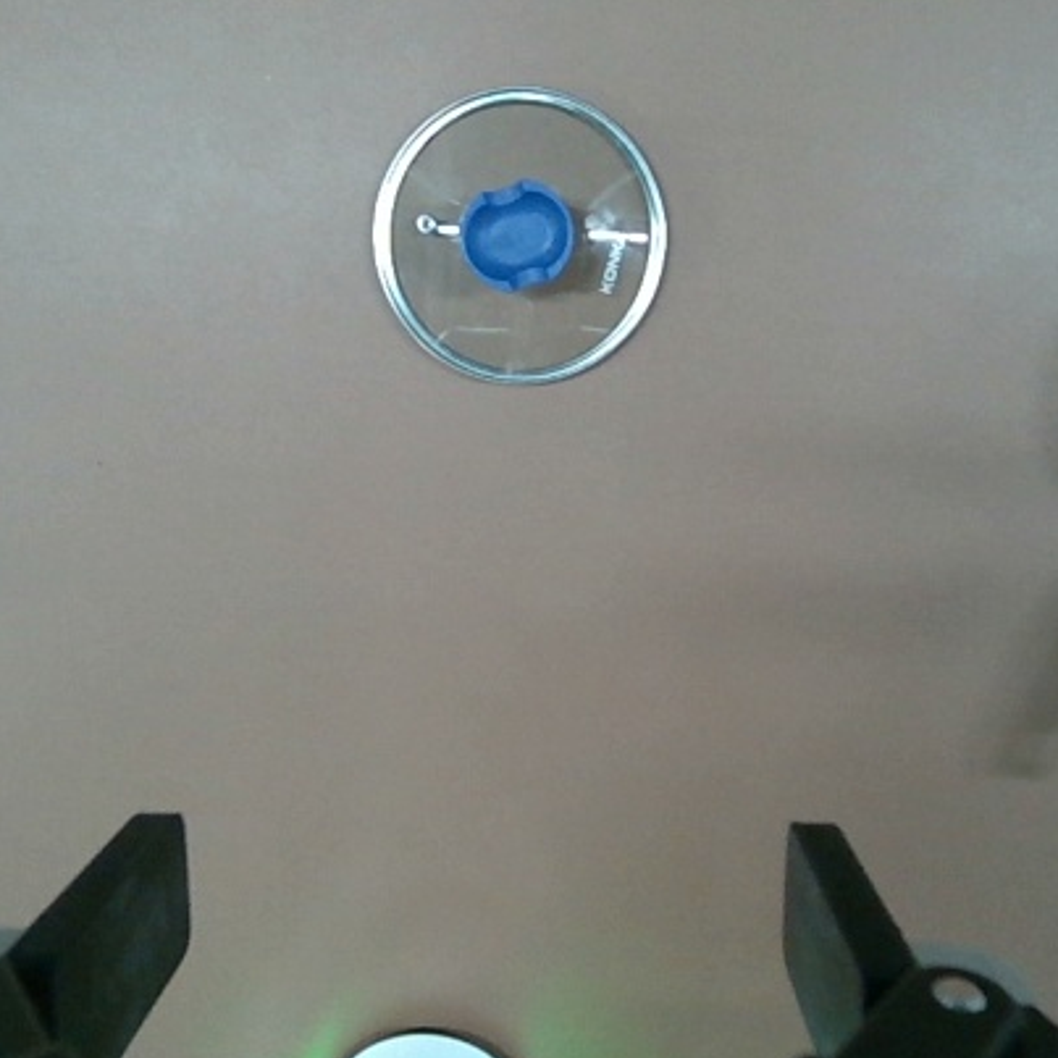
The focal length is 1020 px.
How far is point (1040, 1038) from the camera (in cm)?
10.3
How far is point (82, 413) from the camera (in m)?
0.64
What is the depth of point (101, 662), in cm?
67.2
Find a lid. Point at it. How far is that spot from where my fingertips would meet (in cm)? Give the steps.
Where the fingertips would meet: at (487, 881), depth ≈ 16.4 cm
Lid: at (521, 237), depth ≈ 56.0 cm
Forward = object depth - fingertip depth = 56.0 - 16.4 = 39.6 cm
Right of the fingertips ≈ -0.6 cm
Down from the fingertips ≈ -20.5 cm
Distance = sqrt(forward^2 + right^2 + down^2) = sqrt(39.6^2 + (-0.6)^2 + (-20.5)^2) = 44.6 cm
